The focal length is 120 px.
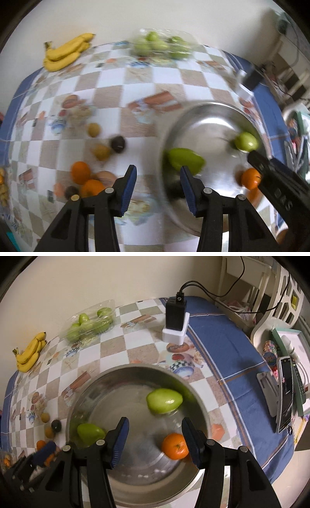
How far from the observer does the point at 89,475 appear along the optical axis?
1.78 inches

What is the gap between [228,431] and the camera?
0.171 metres

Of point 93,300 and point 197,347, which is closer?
point 197,347

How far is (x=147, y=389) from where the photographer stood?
212 mm

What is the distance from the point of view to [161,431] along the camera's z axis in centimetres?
18.4

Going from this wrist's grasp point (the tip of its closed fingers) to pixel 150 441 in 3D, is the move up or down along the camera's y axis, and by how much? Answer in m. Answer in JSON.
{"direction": "down", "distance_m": 0.048}

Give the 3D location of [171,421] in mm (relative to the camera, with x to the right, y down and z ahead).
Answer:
(28, 52, 189)

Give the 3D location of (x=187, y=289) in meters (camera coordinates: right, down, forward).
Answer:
(0.136, -0.417, 0.353)

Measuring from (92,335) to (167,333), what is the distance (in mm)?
228

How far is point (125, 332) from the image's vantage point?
0.949 feet

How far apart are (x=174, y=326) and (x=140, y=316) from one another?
154 millimetres

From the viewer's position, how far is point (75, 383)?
234mm

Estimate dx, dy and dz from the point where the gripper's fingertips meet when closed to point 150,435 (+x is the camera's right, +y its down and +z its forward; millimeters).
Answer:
(-7, 39, 53)

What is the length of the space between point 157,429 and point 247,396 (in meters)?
0.199

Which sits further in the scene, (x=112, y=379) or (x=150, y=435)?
(x=112, y=379)

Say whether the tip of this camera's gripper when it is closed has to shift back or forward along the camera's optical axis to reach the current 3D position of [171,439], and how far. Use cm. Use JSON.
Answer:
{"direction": "forward", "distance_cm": 2.0}

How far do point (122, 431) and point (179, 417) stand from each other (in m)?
0.115

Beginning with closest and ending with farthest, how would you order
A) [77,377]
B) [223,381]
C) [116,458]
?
[116,458]
[223,381]
[77,377]

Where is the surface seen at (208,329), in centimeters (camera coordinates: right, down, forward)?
(15.1, -16.5, 27.7)

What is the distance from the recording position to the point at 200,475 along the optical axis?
121mm

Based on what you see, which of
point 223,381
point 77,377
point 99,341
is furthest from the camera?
point 99,341

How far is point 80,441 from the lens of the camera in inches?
6.61

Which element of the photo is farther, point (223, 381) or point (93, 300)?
point (93, 300)

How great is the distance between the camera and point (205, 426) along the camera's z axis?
0.152 metres

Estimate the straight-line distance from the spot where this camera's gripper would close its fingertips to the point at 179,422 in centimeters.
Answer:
7.2

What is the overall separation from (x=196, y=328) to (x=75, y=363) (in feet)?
1.113

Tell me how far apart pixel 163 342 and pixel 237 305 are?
39.3 centimetres
